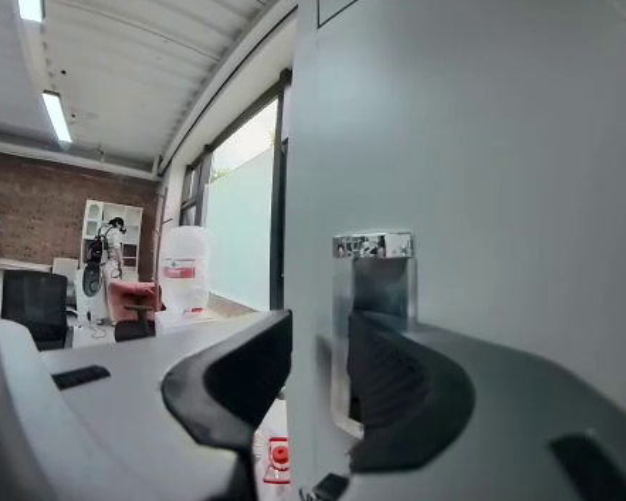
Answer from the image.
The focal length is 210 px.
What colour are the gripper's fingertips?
Black

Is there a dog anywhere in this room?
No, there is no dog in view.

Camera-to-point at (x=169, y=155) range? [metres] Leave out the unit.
2.92

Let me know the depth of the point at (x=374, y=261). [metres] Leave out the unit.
0.11

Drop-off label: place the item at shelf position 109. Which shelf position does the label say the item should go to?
The label says it should go to shelf position 109.

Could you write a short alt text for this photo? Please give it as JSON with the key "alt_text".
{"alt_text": "A two-fingered gripper reaching toward a recessed metal fitting on a pale panel, with a room and windows behind"}

